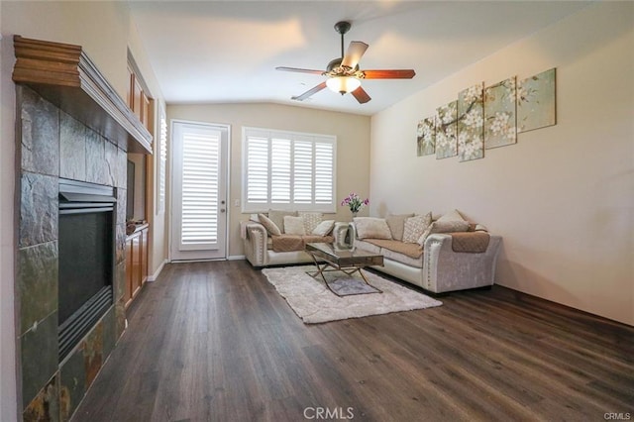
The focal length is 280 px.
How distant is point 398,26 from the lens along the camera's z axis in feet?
9.32

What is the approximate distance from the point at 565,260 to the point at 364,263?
78.4 inches

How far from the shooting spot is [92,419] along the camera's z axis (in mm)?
1324

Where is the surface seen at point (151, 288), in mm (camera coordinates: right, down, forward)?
(-1962, 920, 3307)

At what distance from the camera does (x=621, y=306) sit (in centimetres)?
243

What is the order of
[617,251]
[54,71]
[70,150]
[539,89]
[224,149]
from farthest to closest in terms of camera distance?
1. [224,149]
2. [539,89]
3. [617,251]
4. [70,150]
5. [54,71]

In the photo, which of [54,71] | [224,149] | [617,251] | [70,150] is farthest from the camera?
[224,149]

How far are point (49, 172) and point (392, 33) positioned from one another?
10.3 ft

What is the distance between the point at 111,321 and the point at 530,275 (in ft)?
13.0

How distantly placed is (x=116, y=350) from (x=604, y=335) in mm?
3714

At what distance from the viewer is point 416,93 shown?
4691 mm

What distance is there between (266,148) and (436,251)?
3.46 meters

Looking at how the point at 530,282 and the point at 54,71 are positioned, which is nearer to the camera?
the point at 54,71

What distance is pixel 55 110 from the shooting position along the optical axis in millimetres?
1210

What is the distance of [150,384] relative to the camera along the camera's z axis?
1577 millimetres

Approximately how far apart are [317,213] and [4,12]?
4.54 meters

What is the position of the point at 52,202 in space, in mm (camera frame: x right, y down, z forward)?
(-1127, -36, 1189)

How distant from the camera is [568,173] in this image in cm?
279

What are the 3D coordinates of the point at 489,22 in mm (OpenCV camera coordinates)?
(1748, -1909, 2828)

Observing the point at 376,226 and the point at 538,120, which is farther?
the point at 376,226

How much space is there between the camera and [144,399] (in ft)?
4.78

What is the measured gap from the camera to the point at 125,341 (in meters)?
2.06

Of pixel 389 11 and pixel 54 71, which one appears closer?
pixel 54 71
